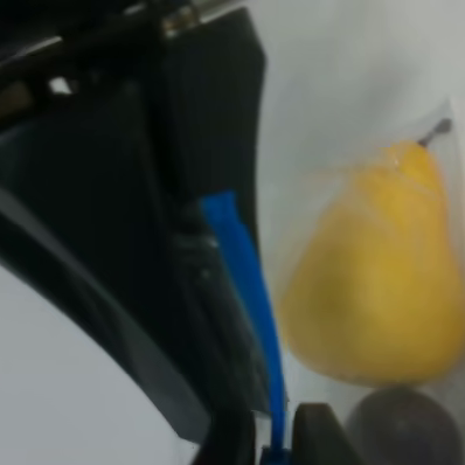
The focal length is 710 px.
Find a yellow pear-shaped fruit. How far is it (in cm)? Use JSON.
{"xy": [373, 303], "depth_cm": 22.6}
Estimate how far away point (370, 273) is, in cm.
22.5
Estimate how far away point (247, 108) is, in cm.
11.7
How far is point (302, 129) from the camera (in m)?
0.321
